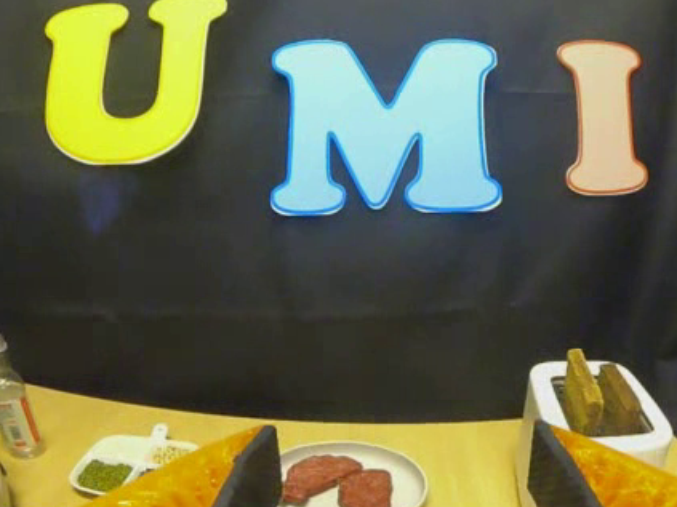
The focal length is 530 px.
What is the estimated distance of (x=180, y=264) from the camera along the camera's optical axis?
0.81m

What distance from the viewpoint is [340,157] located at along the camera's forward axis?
792mm

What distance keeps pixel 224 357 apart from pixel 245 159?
369 mm

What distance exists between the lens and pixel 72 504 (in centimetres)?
48.7

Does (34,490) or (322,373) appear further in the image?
(322,373)

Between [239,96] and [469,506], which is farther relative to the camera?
[239,96]

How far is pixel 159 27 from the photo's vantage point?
0.75m

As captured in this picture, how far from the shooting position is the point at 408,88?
2.526 feet

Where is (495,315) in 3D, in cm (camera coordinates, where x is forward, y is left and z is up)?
(82.8, -26.0, -12.2)

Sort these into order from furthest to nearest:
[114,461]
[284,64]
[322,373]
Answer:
1. [322,373]
2. [284,64]
3. [114,461]

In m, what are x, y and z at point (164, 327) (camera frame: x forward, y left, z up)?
(0.821, 0.294, -0.142)

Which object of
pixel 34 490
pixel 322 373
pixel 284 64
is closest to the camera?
pixel 34 490

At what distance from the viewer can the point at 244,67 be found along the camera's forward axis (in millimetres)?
769

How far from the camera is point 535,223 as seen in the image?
2.633ft

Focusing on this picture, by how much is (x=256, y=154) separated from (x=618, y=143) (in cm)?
61.5

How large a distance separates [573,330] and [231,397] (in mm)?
614

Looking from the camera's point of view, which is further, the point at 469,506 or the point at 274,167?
the point at 274,167

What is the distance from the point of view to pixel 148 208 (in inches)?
31.18

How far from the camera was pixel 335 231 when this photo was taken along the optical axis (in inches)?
31.77

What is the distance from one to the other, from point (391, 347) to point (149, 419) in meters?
0.41

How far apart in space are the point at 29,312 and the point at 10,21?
610mm

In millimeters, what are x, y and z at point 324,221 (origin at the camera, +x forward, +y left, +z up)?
(805, 23, 56)
